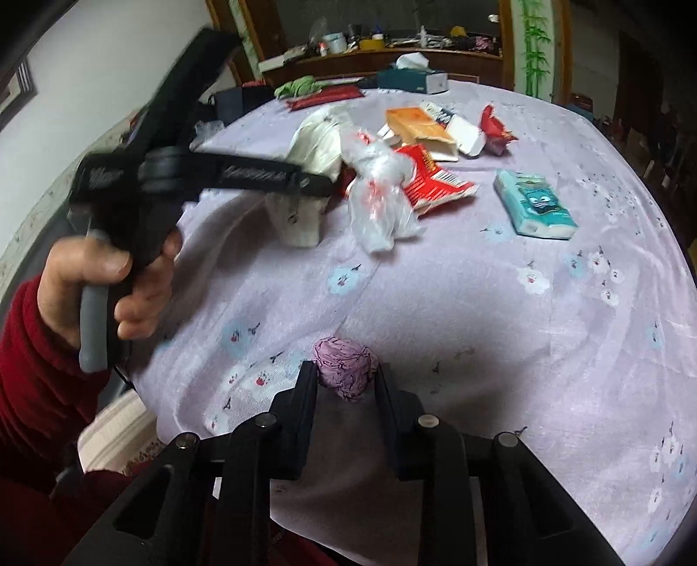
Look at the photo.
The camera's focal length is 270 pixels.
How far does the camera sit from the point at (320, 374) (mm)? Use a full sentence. In this image, the depth of the point at (320, 374) is roughly 120 mm.
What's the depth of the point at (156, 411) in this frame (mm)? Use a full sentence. Looking through the camera, the point at (156, 411) is about 143 mm away.
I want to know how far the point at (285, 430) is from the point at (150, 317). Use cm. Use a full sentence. The estimated distance from the point at (150, 317) to the point at (285, 430) is 13.4 cm.
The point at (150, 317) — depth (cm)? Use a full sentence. The z-distance from the camera to the point at (150, 317) is 14.6 cm.
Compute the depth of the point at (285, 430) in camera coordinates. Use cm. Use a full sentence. Looking through the camera, the point at (285, 430) is about 7.7 cm away.
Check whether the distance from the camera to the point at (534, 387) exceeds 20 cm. No
